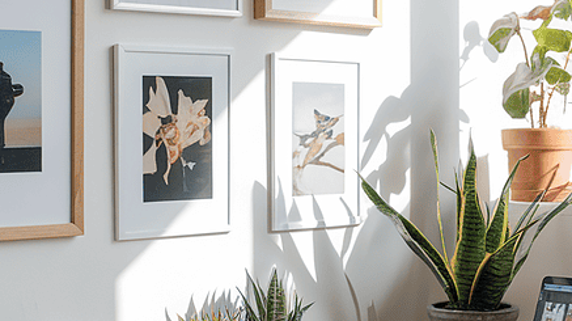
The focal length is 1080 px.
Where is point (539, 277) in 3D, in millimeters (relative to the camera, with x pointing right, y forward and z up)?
(622, 2644, -286)

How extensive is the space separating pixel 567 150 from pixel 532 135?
0.33 feet

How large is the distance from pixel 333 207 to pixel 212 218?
1.12ft

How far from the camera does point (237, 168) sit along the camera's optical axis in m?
2.28

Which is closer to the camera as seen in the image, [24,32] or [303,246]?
[24,32]

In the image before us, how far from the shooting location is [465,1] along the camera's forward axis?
2.71 meters

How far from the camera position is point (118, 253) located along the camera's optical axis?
209 centimetres

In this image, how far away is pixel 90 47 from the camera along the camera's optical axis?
204cm

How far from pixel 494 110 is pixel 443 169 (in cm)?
24

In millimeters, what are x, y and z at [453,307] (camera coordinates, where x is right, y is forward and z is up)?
(373, 2402, -327)

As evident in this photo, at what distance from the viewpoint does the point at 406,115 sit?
8.54ft

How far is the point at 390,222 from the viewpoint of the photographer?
2595 millimetres

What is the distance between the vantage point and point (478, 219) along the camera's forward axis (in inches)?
94.1

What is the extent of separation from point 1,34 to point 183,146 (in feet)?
1.43

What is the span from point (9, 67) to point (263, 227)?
2.21 ft

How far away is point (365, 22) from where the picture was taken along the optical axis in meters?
2.48

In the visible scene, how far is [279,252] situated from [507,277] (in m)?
0.51

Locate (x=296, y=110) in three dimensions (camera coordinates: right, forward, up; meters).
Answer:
(0.02, 2.38, 0.11)

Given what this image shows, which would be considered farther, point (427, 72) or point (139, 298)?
point (427, 72)

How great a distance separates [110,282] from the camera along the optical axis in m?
2.08
